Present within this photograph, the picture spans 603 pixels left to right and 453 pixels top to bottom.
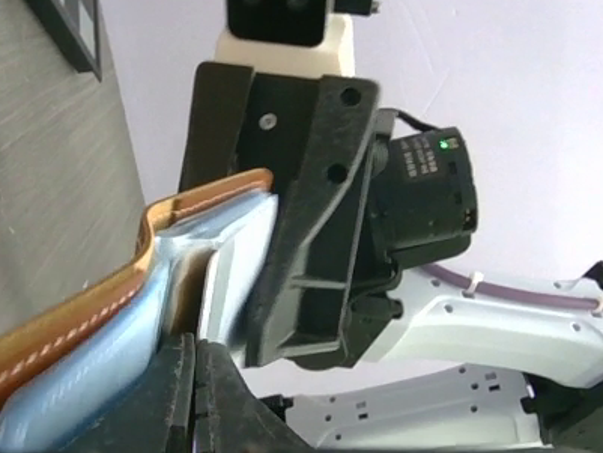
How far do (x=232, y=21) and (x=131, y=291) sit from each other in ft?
0.582

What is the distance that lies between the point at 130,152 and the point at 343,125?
0.539 metres

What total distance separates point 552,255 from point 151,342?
81.6cm

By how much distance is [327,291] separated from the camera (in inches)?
9.65

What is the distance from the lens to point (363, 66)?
76.2 cm

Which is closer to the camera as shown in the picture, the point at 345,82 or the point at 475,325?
the point at 345,82

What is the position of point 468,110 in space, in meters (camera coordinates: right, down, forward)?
(0.187, -0.131, 0.792)

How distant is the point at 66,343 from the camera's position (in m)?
0.099

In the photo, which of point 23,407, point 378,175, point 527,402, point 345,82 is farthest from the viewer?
point 527,402

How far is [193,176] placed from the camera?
0.228 meters

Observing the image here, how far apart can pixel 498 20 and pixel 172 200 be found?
69.5cm

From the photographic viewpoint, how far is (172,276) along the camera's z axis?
0.429 ft

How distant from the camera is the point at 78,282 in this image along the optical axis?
1.611 ft

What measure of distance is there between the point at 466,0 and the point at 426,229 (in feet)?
1.612

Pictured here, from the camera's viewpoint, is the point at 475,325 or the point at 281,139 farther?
the point at 475,325

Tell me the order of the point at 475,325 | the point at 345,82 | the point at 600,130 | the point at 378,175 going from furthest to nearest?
1. the point at 600,130
2. the point at 475,325
3. the point at 378,175
4. the point at 345,82

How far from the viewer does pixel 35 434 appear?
0.283ft

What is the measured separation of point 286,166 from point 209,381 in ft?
0.487

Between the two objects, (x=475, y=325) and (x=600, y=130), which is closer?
(x=475, y=325)

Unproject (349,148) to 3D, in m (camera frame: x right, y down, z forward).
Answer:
(0.016, -0.027, 0.234)

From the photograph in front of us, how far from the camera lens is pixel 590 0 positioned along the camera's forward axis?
0.765 meters

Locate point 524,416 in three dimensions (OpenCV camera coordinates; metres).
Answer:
(0.163, 0.142, 0.503)

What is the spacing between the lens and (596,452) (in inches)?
19.97
